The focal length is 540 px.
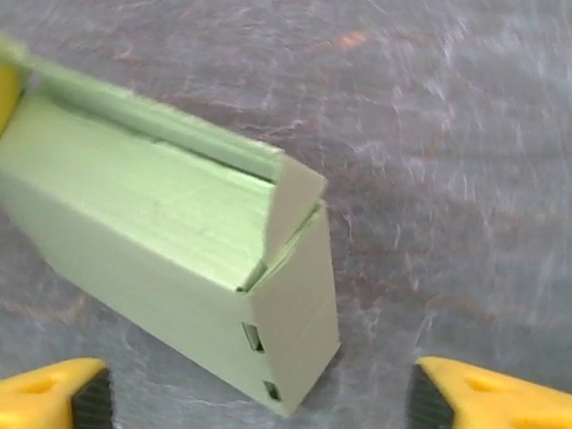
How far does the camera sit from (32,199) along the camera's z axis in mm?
198

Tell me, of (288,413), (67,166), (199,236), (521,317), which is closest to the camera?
(199,236)

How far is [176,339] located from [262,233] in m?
0.096

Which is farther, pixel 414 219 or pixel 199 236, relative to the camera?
pixel 414 219

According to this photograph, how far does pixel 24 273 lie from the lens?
29.5cm

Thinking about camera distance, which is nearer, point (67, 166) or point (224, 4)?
point (67, 166)

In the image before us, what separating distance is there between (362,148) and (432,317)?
0.101m

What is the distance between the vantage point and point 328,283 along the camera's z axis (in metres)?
0.200

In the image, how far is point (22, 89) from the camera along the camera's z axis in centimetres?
20.7

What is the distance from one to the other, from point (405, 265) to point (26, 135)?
18.2 cm

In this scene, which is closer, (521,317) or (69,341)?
(521,317)

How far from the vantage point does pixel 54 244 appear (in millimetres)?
231

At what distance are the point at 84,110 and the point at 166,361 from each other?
129mm

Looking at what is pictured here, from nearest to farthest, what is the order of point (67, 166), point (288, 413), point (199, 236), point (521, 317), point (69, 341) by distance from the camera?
point (199, 236) < point (67, 166) < point (288, 413) < point (521, 317) < point (69, 341)

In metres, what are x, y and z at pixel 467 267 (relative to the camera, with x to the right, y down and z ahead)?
(0.087, 0.026, 0.266)

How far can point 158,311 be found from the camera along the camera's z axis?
214 mm

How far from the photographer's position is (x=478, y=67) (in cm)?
32.1

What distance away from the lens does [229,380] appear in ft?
0.761

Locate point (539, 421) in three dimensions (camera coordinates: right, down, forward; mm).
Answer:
(33, 27, 73)

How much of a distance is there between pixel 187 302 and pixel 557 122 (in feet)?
0.752

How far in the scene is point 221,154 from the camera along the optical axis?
0.167 meters

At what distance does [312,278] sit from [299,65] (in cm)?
19.6

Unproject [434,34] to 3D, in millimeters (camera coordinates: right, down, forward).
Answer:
(94, -114, 339)
